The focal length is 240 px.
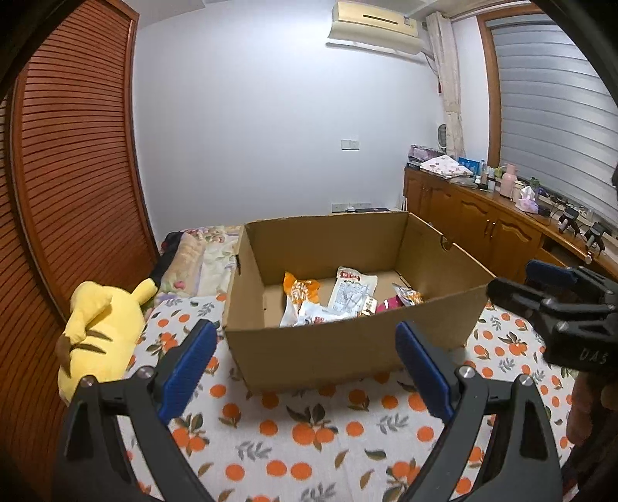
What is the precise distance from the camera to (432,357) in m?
0.078

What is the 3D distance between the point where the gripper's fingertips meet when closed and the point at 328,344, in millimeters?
86

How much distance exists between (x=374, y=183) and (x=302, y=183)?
0.712 metres

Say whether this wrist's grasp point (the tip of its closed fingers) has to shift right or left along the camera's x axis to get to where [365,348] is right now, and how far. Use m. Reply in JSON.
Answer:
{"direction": "right", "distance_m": 0.057}

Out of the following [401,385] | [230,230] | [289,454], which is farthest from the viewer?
[230,230]

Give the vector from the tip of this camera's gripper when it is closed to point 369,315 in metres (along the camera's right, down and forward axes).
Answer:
(0.052, 0.015, 0.059)

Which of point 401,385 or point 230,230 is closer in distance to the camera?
point 401,385

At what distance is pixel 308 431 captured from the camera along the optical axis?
201 millimetres

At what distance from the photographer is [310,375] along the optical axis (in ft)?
0.748

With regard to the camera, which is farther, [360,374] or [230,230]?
[230,230]

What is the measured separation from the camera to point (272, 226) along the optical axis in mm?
388

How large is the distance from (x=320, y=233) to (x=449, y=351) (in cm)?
28.2

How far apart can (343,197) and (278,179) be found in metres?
0.636

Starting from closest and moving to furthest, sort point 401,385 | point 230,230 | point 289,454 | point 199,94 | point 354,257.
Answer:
1. point 289,454
2. point 401,385
3. point 354,257
4. point 230,230
5. point 199,94

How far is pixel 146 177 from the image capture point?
1714 millimetres

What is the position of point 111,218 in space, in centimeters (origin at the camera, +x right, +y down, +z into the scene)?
(-79.4, -15.3, 71.4)

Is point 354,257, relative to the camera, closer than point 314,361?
No

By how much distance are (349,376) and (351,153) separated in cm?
207.7

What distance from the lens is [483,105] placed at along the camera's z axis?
1258 millimetres

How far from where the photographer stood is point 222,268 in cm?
99.9

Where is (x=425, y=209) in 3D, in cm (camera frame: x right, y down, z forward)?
(106.6, -41.8, 191.7)

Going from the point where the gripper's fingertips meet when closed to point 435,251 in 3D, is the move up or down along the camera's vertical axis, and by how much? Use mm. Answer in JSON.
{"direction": "up", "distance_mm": 43}

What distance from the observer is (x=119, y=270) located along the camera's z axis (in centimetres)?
74.8

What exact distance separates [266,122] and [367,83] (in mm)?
982

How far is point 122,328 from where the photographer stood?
431mm

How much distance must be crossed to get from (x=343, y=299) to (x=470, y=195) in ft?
4.999

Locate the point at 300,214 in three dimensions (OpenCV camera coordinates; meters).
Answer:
(-0.059, -0.395, 2.196)
